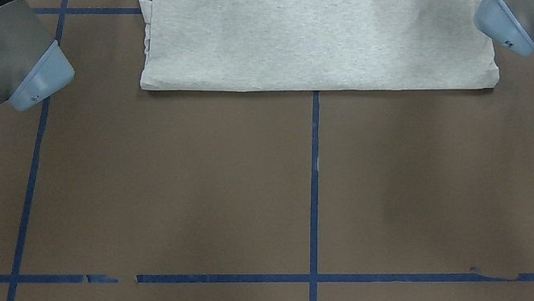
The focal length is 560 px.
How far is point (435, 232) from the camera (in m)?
0.785
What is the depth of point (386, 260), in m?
0.766
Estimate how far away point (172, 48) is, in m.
0.864
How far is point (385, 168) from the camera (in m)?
0.814
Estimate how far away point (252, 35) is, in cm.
87.1
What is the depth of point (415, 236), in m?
0.780
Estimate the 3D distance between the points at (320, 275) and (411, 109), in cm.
27.0
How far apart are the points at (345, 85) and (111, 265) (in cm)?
40.8
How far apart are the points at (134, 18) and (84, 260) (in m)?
0.364
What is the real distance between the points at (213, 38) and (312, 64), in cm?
16.1
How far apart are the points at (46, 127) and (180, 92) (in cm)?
19.8
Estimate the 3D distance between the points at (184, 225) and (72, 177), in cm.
17.6
